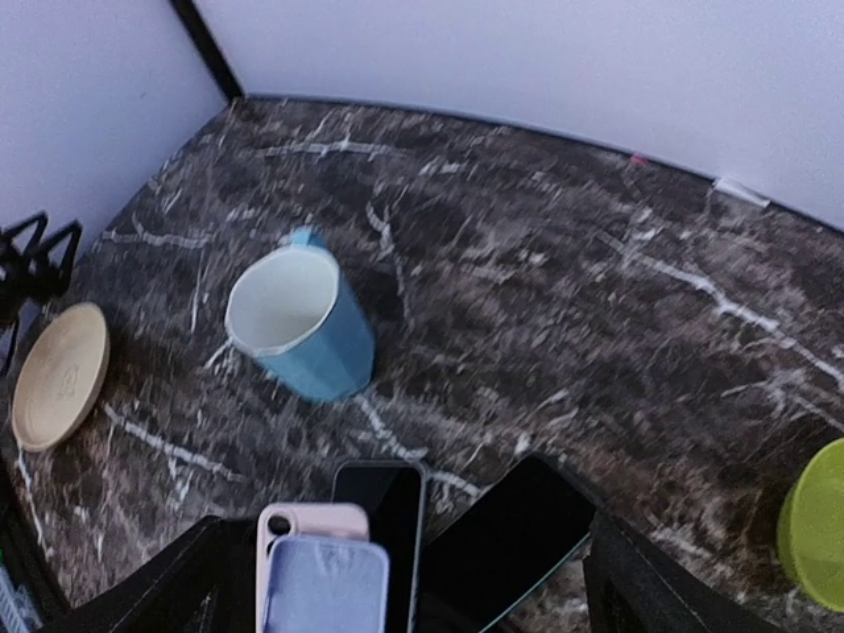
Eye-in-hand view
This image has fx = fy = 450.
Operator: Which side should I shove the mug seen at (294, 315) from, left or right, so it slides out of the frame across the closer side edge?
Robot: right
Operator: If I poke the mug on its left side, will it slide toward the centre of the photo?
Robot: yes
